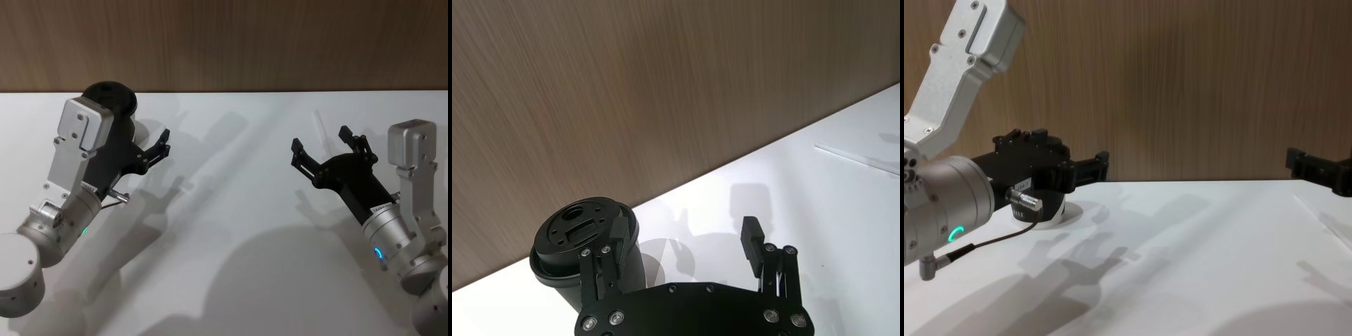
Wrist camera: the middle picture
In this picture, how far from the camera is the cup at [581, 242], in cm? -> approx. 19.7 cm
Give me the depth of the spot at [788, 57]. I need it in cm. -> approx. 43.5 cm
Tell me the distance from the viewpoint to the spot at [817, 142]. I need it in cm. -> approx. 45.9 cm
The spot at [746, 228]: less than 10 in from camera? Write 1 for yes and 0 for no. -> 1
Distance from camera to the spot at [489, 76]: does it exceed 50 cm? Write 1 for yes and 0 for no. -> 0
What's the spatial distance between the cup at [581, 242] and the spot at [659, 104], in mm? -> approx. 228 mm
